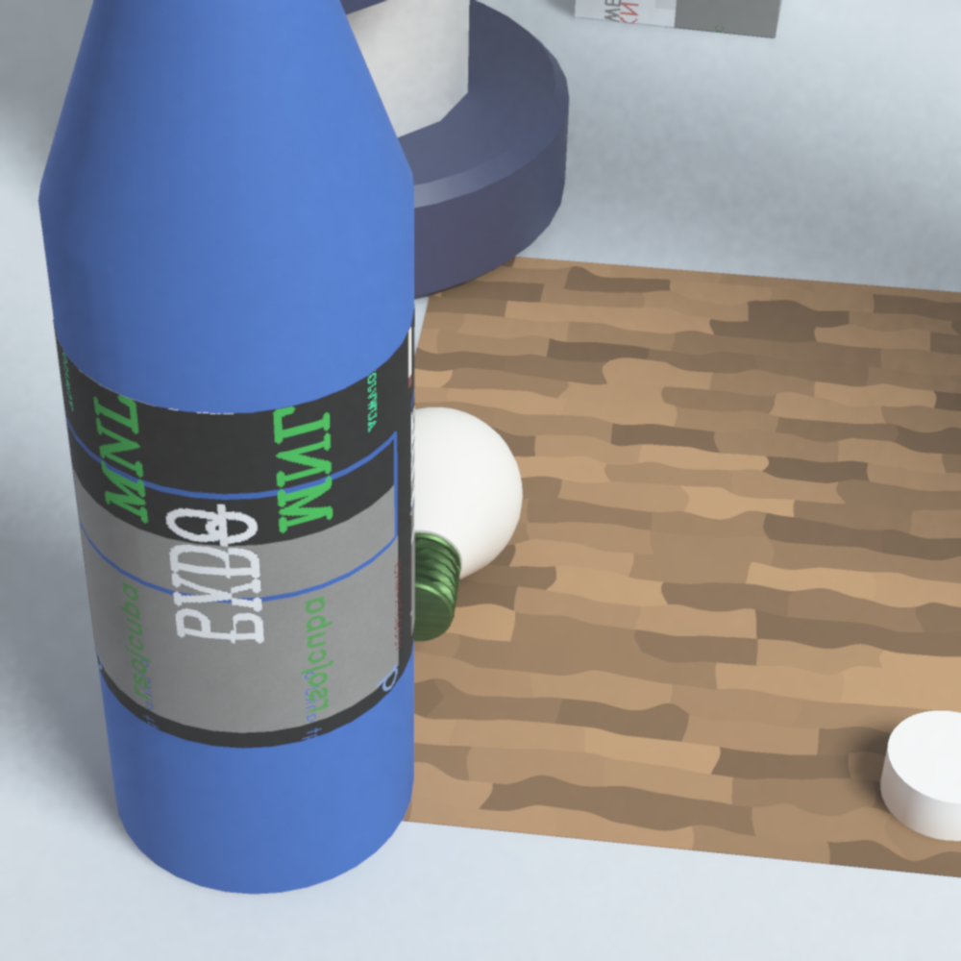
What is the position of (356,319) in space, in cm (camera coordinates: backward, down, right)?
(-33.1, -2.5, -1.9)

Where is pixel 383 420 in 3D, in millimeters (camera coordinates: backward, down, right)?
(-349, -10, -16)

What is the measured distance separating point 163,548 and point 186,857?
7.8 centimetres

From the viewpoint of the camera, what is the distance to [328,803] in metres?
0.393

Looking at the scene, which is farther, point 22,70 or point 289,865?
point 22,70

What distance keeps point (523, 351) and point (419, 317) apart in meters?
0.031

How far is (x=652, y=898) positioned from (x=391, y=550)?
3.57 inches

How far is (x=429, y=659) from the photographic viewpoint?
0.454 m

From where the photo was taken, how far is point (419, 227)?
54.2cm

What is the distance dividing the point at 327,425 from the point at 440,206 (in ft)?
0.696

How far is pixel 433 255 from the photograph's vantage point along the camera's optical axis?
550 mm

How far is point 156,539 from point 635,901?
0.400 feet

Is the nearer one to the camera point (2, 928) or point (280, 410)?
point (280, 410)

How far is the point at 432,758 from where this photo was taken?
0.432 meters

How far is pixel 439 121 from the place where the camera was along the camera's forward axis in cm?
56.5

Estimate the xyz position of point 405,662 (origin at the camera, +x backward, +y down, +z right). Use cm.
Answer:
(-39.3, 3.4, -1.4)

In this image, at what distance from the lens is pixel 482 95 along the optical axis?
0.576 m

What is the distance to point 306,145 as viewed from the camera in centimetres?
31.4

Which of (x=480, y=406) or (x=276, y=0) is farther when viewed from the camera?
(x=480, y=406)

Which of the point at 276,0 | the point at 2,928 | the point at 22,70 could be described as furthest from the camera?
the point at 22,70

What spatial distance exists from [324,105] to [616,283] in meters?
0.261

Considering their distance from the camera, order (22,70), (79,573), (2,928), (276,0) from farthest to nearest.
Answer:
1. (22,70)
2. (79,573)
3. (2,928)
4. (276,0)

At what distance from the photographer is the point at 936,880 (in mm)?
410
